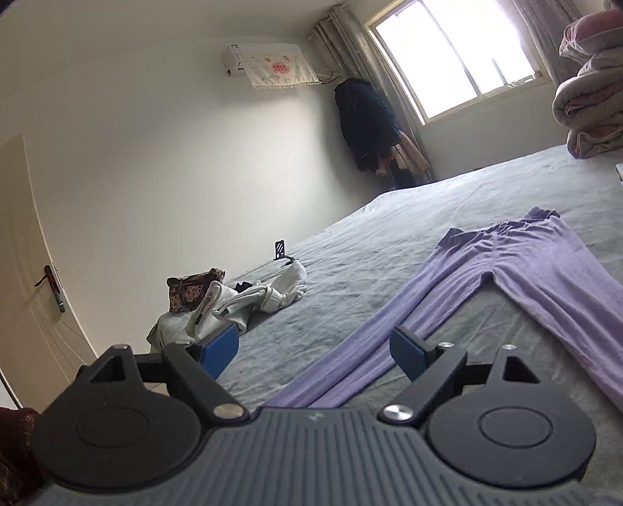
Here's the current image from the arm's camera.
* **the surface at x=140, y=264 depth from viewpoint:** 162 cm
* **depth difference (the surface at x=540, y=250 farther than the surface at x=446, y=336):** 4 cm
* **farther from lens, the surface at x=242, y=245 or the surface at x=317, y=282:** the surface at x=242, y=245
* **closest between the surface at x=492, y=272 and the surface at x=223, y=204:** the surface at x=492, y=272
